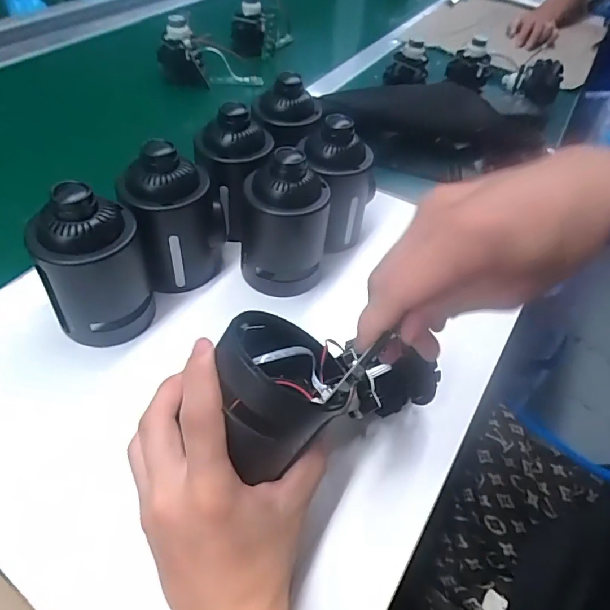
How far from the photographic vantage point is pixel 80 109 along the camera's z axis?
75.1 centimetres

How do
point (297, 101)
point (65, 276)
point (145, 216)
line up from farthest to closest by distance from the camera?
1. point (297, 101)
2. point (145, 216)
3. point (65, 276)

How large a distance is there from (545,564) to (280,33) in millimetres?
888

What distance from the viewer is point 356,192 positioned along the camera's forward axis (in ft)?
1.387

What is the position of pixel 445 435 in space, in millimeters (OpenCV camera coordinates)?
(105, 98, 337)

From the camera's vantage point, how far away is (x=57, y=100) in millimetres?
742

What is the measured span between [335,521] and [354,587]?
3.9 centimetres

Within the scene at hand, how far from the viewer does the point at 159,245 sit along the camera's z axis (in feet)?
1.214

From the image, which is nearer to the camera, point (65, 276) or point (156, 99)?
point (65, 276)

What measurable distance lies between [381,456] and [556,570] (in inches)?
5.73

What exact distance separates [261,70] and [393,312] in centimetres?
73.8

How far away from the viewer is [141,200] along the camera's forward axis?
13.57 inches

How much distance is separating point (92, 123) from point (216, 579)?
2.584ft

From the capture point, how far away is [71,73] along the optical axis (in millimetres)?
724

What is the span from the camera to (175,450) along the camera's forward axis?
229mm

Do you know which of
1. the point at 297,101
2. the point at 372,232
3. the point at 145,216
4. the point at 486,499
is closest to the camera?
the point at 145,216

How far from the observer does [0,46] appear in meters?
0.971

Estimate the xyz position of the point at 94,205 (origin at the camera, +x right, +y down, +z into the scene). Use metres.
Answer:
(-0.143, -0.068, 0.304)

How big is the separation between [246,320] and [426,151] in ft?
1.561

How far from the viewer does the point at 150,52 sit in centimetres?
69.2

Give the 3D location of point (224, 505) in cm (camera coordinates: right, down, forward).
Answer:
(-3.8, 9.4, 21.1)

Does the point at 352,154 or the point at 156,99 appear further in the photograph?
the point at 156,99

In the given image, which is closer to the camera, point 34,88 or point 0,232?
point 34,88
